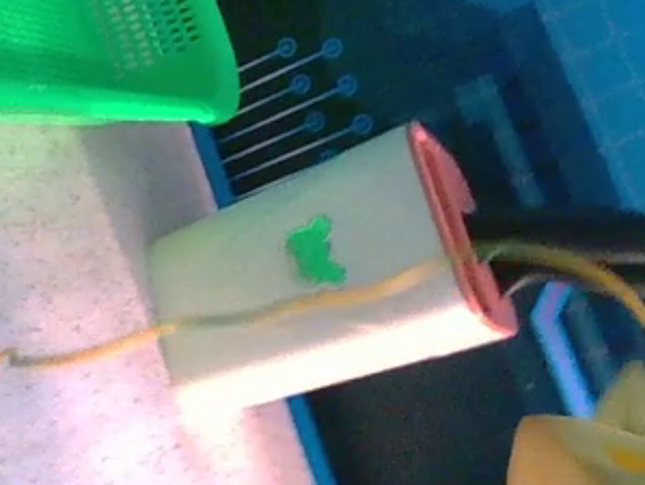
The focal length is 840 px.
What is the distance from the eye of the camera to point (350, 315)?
512 mm

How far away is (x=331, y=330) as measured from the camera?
0.52m

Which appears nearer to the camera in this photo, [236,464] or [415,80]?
[236,464]

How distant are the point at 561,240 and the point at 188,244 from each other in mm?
236

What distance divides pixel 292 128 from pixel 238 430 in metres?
0.28

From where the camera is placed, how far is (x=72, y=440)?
44.3cm

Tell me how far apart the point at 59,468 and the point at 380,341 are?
0.20 metres

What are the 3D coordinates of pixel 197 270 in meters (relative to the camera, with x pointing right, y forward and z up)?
(-0.083, 0.556, -0.018)

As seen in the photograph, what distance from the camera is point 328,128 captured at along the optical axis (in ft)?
2.45

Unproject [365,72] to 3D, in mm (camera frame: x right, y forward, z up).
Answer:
(37, 732, 149)

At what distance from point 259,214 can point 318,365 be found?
0.10m

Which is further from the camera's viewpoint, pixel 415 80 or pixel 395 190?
pixel 415 80

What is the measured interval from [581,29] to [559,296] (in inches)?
8.28

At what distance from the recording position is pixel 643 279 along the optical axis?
0.53 meters

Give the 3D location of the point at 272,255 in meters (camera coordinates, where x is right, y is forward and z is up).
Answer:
(-0.032, 0.535, -0.008)

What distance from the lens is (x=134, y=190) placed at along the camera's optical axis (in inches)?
23.36

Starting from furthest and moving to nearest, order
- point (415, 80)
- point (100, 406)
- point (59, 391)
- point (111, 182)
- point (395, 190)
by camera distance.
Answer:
point (415, 80) > point (111, 182) > point (395, 190) > point (100, 406) > point (59, 391)

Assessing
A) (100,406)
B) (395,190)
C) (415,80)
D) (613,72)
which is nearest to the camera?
(100,406)

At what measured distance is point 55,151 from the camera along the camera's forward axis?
515 mm

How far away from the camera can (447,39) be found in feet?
2.33

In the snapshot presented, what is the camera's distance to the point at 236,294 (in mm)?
542

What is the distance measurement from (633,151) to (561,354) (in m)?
0.17
